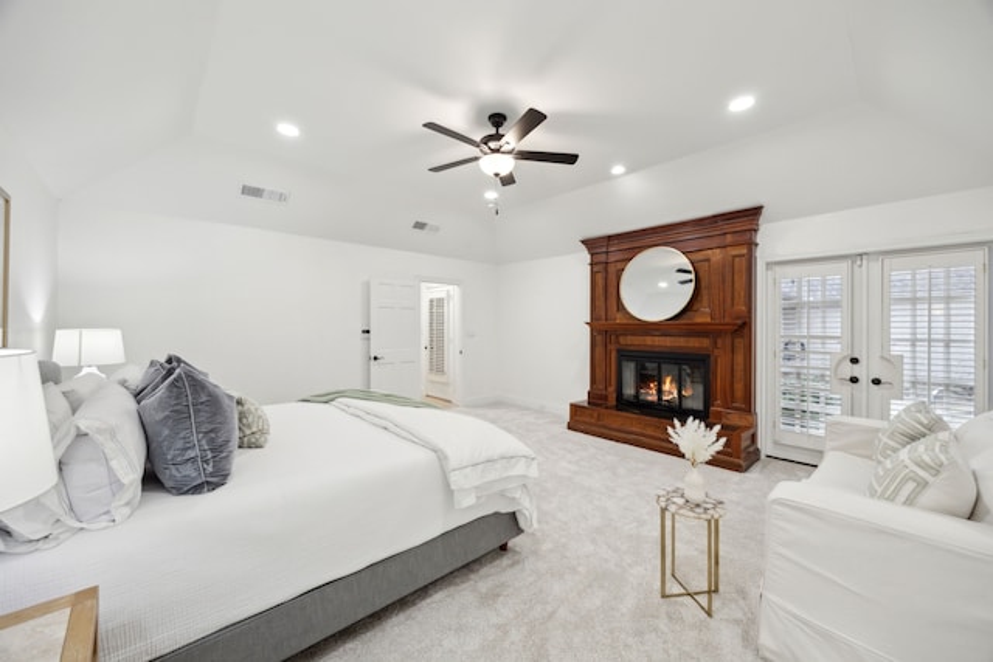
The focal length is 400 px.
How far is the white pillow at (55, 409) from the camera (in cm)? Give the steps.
Edge pixels: (48, 382), (58, 433)
Real size ≈ 16.1 cm
Apparent size = √((58 - 48)² + (433 - 382)²) = 52 px
Distance from the camera = focal length · real size / apparent size = 400 · 16.1 / 52 = 123.8 cm
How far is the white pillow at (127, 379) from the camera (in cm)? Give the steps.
Edge pixels: (108, 375), (135, 391)
Real size ≈ 17.1 cm
Apparent size = √((135 - 108)² + (391 - 375)²) = 31 px
Distance from the camera = focal length · real size / apparent size = 400 · 17.1 / 31 = 220.6 cm
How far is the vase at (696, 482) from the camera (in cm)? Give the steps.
Edge pixels: (691, 466), (697, 503)
Real size ≈ 17.4 cm
Apparent size = √((697 - 691)² + (503 - 466)²) = 37 px
Distance from the camera = focal length · real size / apparent size = 400 · 17.4 / 37 = 188.1 cm
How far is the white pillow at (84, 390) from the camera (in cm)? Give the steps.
Edge pixels: (66, 399), (106, 377)
Real size ≈ 20.6 cm
Apparent size = √((106 - 66)² + (399 - 377)²) = 46 px
Distance from the camera = focal length · real size / apparent size = 400 · 20.6 / 46 = 179.1 cm
